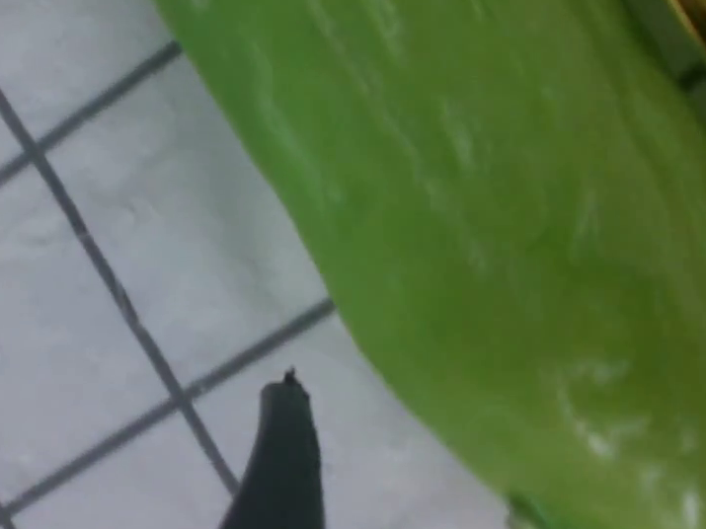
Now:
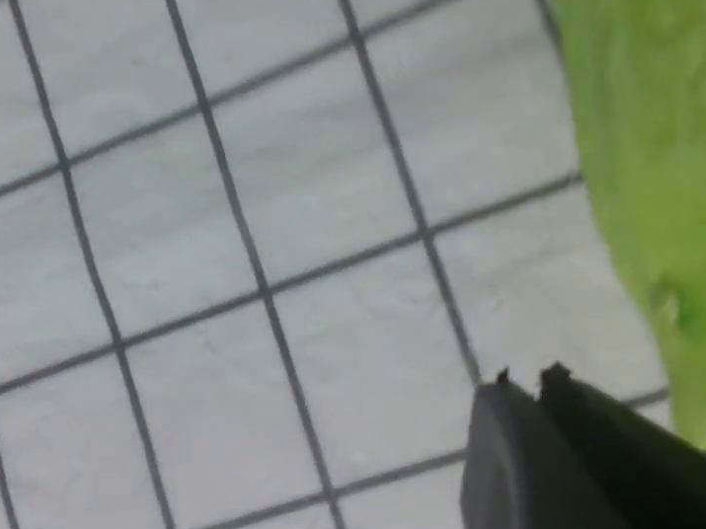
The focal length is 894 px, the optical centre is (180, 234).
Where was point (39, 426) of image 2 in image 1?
out of view
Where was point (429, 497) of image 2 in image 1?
[115, 490]
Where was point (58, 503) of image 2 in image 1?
out of view
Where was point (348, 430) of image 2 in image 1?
[4, 429]
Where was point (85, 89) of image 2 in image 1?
out of view
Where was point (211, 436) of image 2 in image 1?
out of view
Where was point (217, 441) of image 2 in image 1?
out of view
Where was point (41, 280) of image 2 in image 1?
out of view
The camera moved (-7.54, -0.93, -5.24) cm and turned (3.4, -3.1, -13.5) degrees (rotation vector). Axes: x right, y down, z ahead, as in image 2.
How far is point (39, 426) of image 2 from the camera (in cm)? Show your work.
Match in image 1: out of view, so can't triangulate
Estimated depth ≈ 24.5 cm
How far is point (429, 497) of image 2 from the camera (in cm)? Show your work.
Match in image 1: (115, 490)
Lens distortion: small
Without the rotation = (115, 490) rotated by (-3.4, 3.1, 13.5) degrees = (97, 530)
Shift in x = 97 - 429 = -332 px
Pixels from centre = 97 - 180 = -83 px
Depth = (focal length × move right - pixels from centre × move ahead) / shift = (894 × (-7.54) - (-83) × (-5.24)) / (-332) = (-6740.76 - 434.92) / (-332) = -7175.68 / (-332) = 21.6 cm
